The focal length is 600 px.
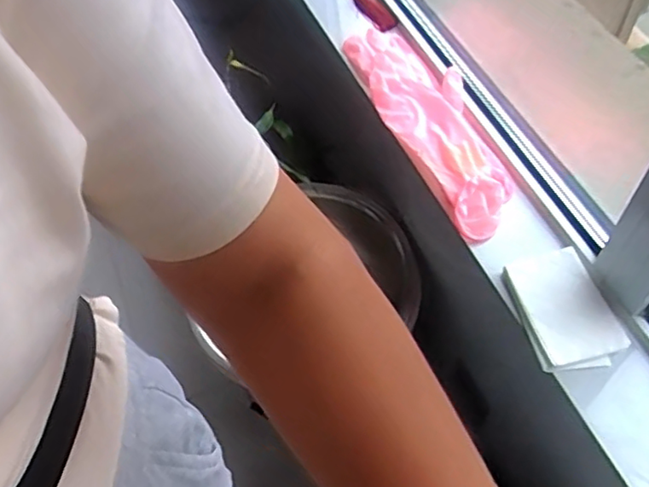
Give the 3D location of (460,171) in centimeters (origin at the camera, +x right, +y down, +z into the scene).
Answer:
(17.2, -9.0, 75.8)

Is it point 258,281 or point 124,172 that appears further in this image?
point 258,281

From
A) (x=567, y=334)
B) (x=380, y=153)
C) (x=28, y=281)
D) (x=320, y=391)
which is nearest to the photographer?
(x=28, y=281)

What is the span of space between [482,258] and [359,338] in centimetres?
48.9

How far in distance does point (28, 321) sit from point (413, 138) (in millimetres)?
664

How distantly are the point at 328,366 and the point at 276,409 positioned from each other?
1.59 inches

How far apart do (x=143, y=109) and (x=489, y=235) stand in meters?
0.57

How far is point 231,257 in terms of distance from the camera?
274 millimetres

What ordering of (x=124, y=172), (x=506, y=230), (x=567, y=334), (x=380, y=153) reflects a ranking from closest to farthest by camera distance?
1. (x=124, y=172)
2. (x=567, y=334)
3. (x=506, y=230)
4. (x=380, y=153)

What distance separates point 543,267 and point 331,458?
486mm

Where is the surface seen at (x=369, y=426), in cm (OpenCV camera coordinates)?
(1.9, 7.8, 25.0)

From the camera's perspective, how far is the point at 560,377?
62.2cm

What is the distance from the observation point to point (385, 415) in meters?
0.25

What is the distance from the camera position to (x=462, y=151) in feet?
2.58

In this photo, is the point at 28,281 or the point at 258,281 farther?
the point at 258,281

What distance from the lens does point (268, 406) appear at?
28.4 centimetres

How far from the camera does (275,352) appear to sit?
0.27 meters

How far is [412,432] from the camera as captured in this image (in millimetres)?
243

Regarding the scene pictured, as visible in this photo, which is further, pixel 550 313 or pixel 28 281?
pixel 550 313

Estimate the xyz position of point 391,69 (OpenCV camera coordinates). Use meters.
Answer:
(0.097, -0.253, 0.879)

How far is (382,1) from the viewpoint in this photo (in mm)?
1007

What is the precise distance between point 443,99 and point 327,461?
678mm

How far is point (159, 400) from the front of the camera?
0.41 metres
